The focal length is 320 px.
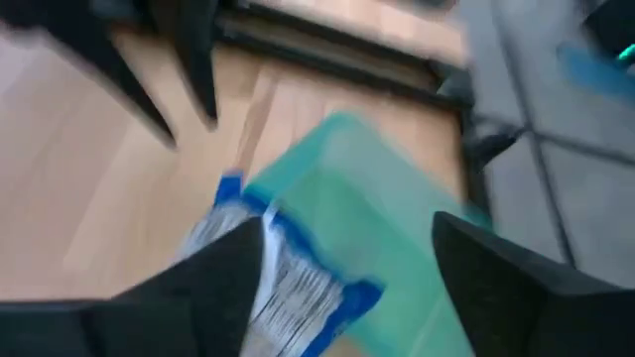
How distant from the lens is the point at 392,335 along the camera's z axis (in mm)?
257

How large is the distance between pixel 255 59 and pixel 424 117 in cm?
20.5

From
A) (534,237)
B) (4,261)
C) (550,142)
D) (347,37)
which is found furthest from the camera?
(550,142)

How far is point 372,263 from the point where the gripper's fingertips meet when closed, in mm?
184

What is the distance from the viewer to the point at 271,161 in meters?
0.298

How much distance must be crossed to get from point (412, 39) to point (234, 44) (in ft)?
0.803

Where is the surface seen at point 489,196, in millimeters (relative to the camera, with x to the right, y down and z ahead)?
(177, 19, 332)

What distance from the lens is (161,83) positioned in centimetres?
30.2

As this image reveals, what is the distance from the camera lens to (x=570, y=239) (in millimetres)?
1432

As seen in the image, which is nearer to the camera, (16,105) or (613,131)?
(16,105)

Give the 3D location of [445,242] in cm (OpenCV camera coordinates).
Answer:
(3.8, 1.9, 9.5)

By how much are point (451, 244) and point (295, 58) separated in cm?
31.2

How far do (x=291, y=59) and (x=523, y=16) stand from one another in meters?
2.466

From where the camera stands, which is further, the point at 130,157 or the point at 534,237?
the point at 534,237

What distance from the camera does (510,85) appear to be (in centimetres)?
176.5

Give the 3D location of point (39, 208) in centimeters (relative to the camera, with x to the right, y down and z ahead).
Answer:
(-20.2, 2.2, 22.9)

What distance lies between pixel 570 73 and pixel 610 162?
0.604 m

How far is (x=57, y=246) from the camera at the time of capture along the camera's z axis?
22.2 centimetres

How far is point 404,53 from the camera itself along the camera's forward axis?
0.385 metres

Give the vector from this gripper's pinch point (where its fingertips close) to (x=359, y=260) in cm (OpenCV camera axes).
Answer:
(2.5, 5.2, 16.9)

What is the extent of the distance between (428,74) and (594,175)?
6.023 feet

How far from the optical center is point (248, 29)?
0.350 m

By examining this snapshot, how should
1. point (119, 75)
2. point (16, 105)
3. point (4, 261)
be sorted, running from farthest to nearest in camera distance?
point (16, 105)
point (4, 261)
point (119, 75)

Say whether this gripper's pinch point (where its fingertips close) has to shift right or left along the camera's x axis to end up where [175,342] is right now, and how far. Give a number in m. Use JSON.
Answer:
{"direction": "left", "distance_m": 0.034}

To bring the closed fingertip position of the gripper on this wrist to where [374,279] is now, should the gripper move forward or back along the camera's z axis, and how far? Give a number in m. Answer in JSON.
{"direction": "forward", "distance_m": 0.165}

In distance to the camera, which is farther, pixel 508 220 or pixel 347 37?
pixel 508 220

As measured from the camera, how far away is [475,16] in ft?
6.506
